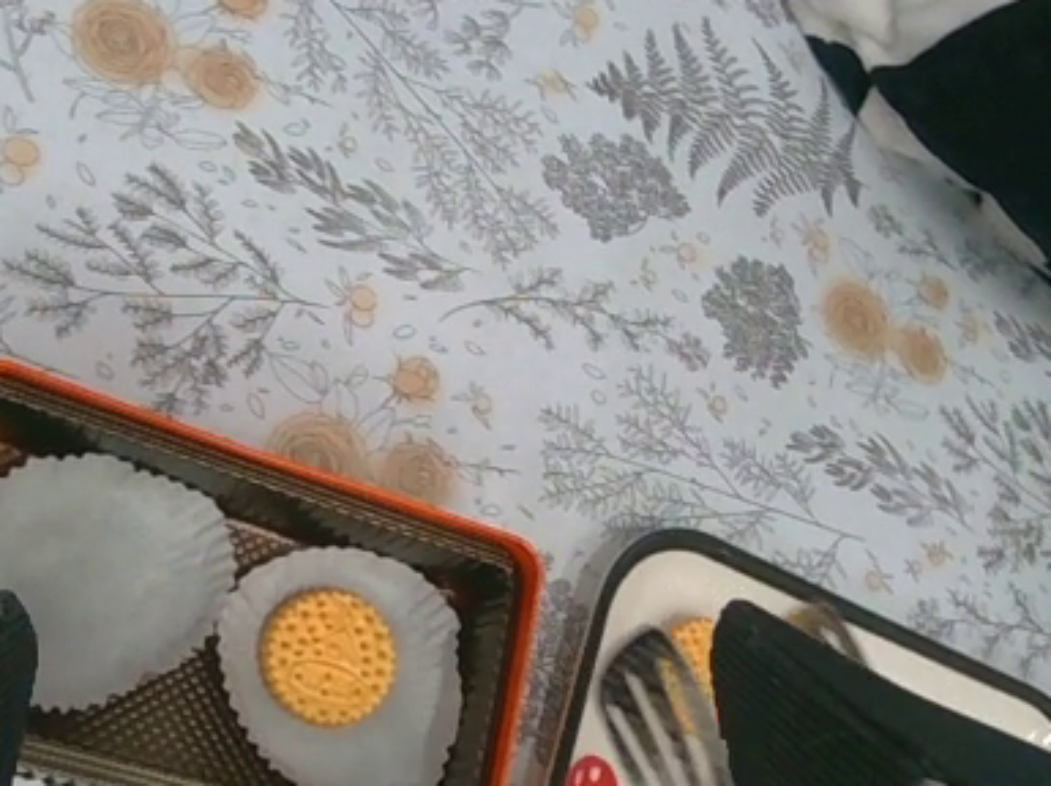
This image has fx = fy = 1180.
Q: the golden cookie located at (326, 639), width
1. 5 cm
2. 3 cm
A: 1.
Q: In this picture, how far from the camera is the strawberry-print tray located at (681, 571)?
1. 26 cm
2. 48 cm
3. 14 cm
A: 2.
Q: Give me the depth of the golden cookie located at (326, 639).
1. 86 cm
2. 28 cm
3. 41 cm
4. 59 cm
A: 3.
